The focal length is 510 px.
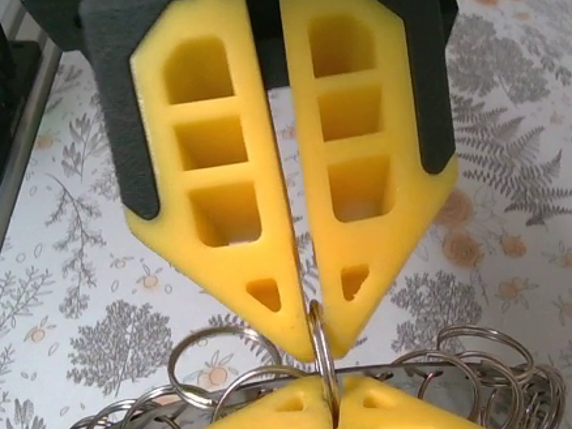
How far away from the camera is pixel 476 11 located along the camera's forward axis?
56.1 cm

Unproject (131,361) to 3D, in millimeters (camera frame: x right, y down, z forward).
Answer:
(-92, 88, 314)

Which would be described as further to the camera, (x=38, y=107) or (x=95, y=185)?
(x=38, y=107)

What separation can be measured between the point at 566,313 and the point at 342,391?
1.016ft

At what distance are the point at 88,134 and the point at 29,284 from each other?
0.462 ft

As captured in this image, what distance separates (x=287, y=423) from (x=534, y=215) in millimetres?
364

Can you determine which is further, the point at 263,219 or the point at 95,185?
the point at 95,185

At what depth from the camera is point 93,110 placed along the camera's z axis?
1.476 ft

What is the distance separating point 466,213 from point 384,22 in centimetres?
32.6

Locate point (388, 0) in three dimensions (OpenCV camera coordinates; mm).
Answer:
(17, -35, 82)

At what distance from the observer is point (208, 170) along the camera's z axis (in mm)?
85

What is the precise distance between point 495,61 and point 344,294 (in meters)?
0.494

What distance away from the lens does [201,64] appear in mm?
89

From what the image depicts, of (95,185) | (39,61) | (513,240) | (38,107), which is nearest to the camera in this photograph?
(513,240)

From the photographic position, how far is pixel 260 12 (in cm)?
11.2

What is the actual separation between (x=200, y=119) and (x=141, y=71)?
0.040ft

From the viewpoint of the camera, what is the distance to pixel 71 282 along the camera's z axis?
34.7cm

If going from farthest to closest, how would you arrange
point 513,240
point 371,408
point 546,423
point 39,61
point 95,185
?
1. point 39,61
2. point 95,185
3. point 513,240
4. point 546,423
5. point 371,408

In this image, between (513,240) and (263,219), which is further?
(513,240)

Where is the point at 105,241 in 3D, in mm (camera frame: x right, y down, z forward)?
(-125, 19, 367)

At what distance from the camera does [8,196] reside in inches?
15.48

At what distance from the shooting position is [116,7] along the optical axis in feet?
0.276

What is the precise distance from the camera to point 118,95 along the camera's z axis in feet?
0.278
